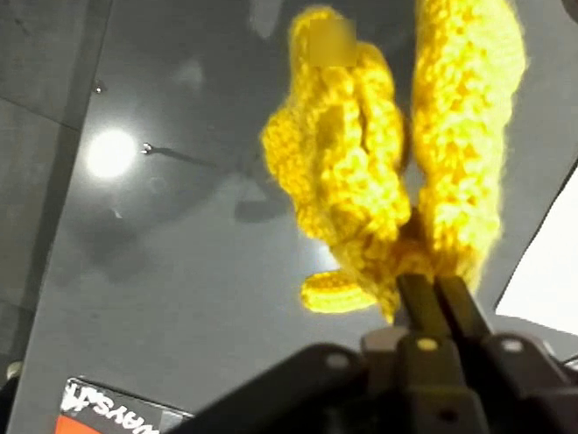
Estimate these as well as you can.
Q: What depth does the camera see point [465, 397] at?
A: Point [465, 397] sits about 100 millimeters away.
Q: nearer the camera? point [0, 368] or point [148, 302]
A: Should be point [148, 302].
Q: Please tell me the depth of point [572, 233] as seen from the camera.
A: Approximately 478 millimeters.
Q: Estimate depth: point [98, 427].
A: 654 millimeters.
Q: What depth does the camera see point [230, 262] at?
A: I'd say 532 millimeters.
